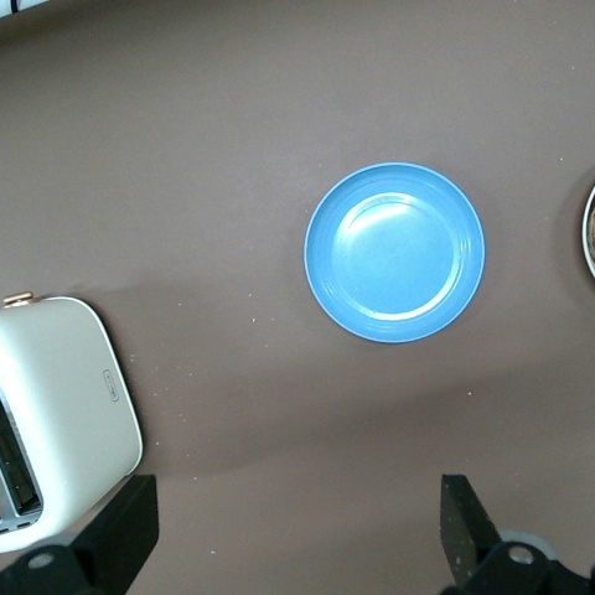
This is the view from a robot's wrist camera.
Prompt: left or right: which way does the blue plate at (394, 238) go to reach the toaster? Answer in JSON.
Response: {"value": "left"}

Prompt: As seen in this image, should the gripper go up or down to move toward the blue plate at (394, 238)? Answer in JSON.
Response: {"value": "up"}

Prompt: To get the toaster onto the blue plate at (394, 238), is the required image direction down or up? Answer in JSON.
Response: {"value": "up"}

